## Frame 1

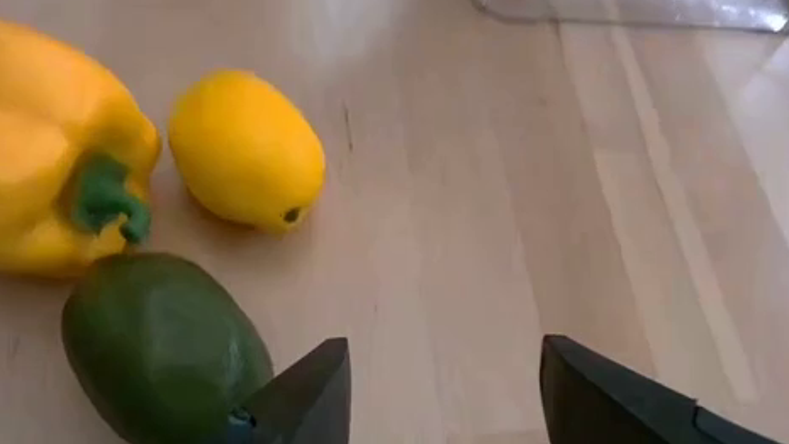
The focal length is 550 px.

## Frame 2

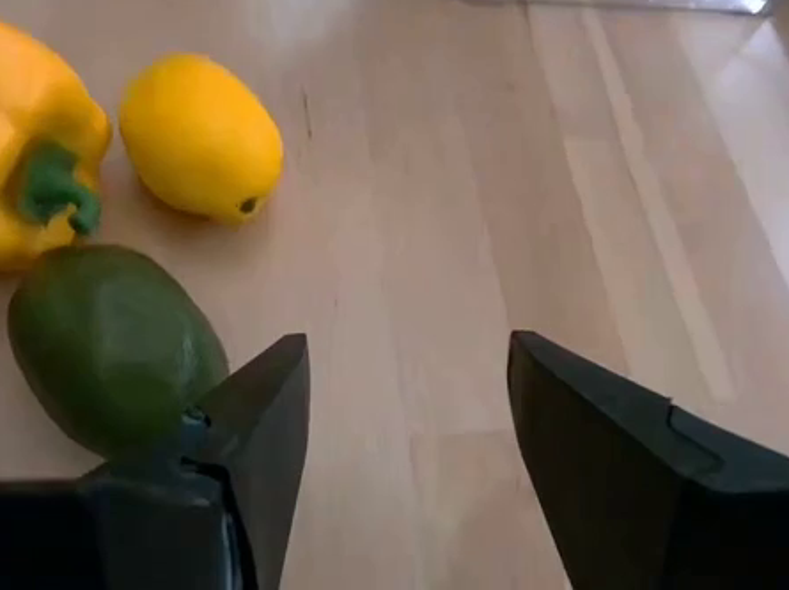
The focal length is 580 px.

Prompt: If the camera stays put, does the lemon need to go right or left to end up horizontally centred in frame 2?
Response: right

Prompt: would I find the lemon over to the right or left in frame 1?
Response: left

